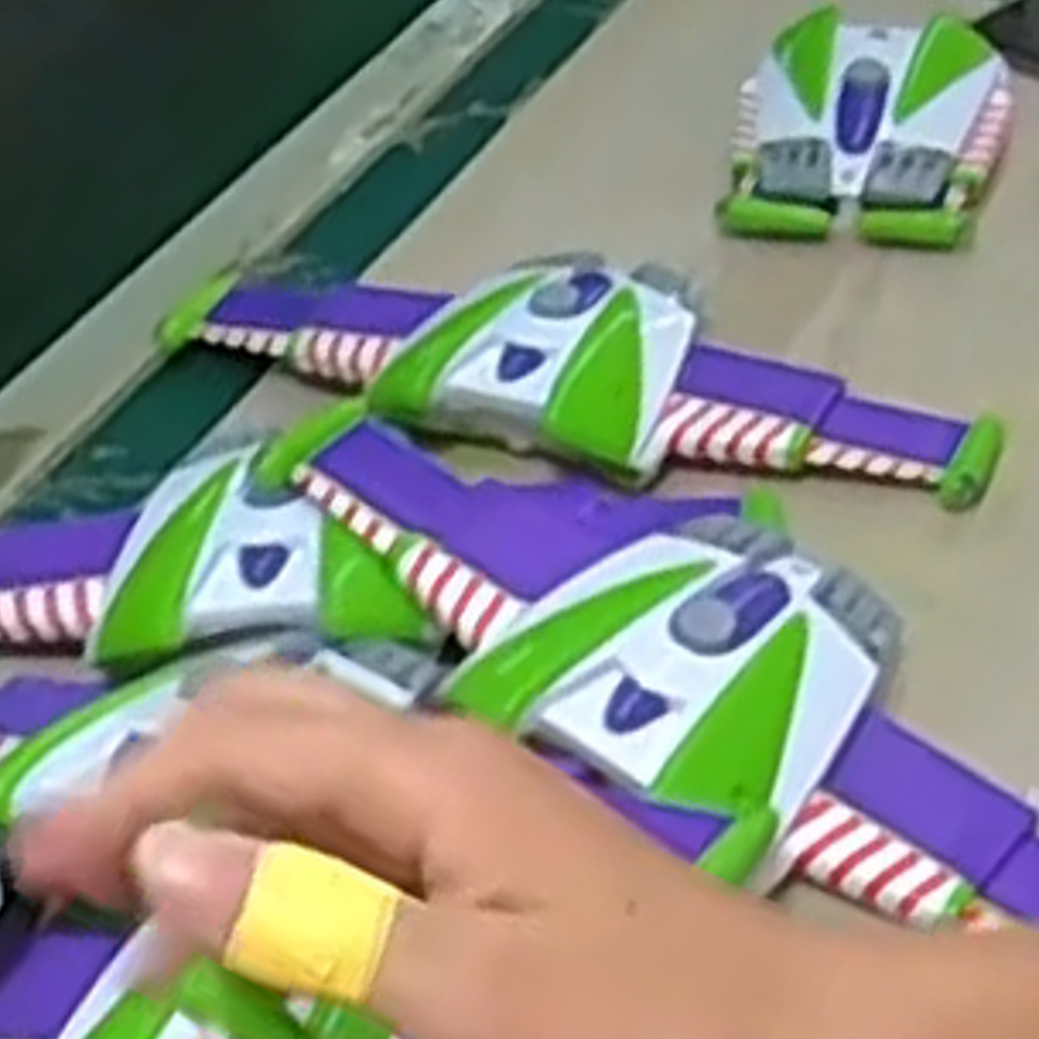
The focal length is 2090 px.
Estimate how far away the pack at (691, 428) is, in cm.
69.4
